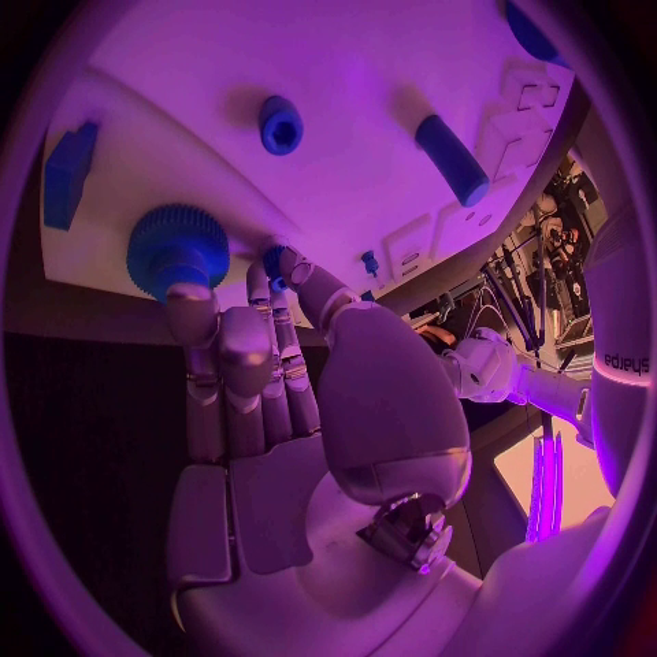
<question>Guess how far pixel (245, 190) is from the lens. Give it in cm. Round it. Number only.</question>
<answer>8</answer>
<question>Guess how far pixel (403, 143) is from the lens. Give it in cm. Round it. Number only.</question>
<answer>7</answer>
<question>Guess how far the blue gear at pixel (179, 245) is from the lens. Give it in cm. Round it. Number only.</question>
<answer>7</answer>
